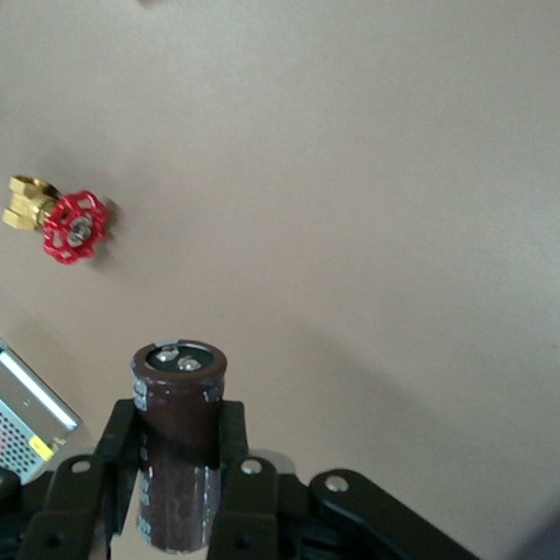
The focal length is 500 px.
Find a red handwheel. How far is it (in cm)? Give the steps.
Location: (75, 223)
Opposite edges: (57, 260), (93, 195)
Size in pixels = sqrt((93 - 57)**2 + (260 - 195)**2) = 74 px
Real size ~ 4.9 cm
Distance from the camera = focal length * real size / size in pixels = 500 * 4.9 / 74 = 33.1 cm
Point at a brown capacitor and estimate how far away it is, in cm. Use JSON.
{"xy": [177, 374], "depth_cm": 14.7}
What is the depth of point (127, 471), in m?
0.140
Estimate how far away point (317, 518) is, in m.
0.106
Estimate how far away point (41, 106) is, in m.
0.351
